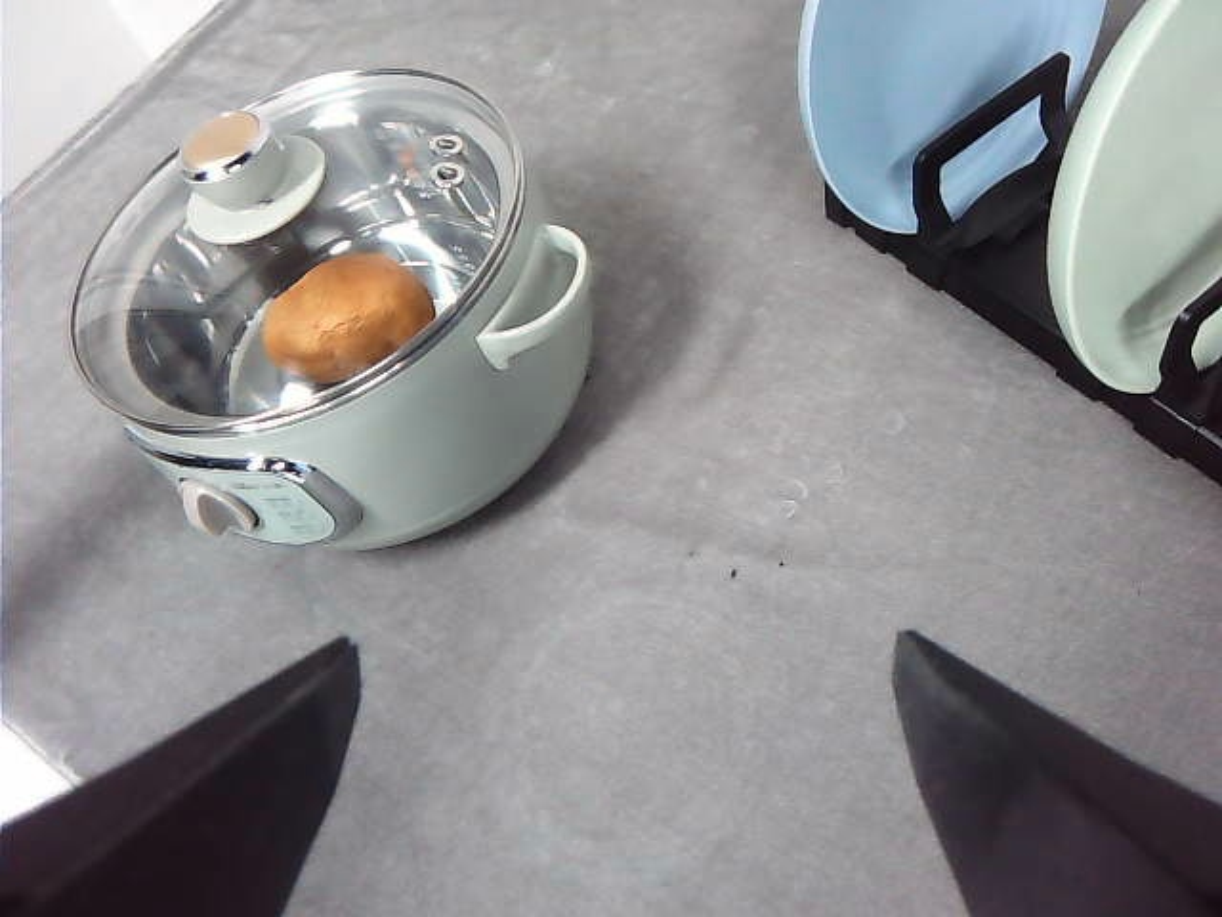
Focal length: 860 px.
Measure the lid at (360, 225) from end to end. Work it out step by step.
True span ≈ 24.0 cm
Edge pixels: (72, 341), (519, 162)
Span in pixels = √((519 - 72)² + (341 - 162)²) = 482 px
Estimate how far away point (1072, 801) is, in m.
0.080
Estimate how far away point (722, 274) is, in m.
0.538
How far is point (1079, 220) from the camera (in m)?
0.332
